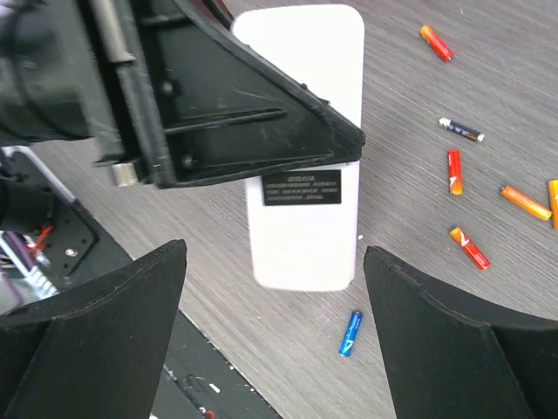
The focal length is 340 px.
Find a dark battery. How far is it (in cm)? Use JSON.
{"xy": [460, 129], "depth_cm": 32.0}
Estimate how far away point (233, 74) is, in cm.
13.0
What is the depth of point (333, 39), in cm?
13.1
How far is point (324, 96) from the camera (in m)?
0.140
